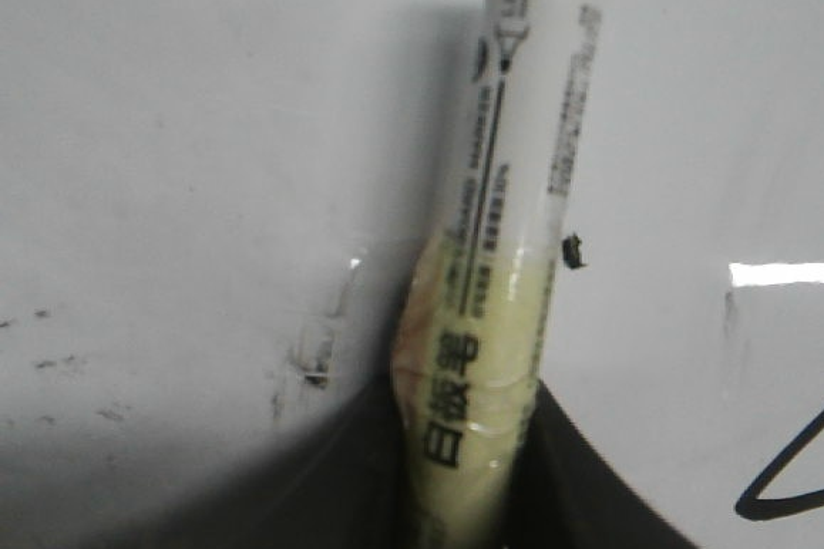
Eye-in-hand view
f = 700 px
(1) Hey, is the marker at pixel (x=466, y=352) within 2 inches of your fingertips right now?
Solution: Yes
